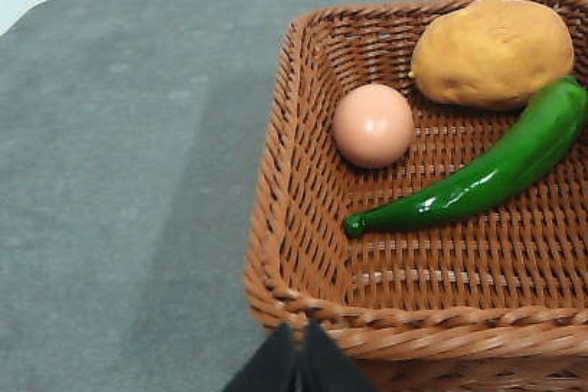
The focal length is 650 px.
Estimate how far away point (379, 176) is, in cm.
35.4
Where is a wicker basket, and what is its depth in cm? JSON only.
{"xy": [476, 335], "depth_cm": 19.3}
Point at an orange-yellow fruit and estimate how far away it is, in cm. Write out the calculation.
Pixel: (490, 52)
Opposite edges: (412, 54), (574, 54)
Size in pixels = 574 - 412 = 162 px
True size ≈ 9.1 cm
Distance = focal length · true size / size in pixels = 650 · 9.1 / 162 = 36.5 cm
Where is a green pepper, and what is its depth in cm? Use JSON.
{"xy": [476, 176], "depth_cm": 31.0}
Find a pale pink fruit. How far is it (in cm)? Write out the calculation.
Pixel: (373, 123)
Opposite edges: (373, 84), (373, 169)
Size in pixels = 169 - 84 = 85 px
True size ≈ 4.7 cm
Distance = focal length · true size / size in pixels = 650 · 4.7 / 85 = 35.9 cm
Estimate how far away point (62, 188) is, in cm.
38.9
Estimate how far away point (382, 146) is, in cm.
33.7
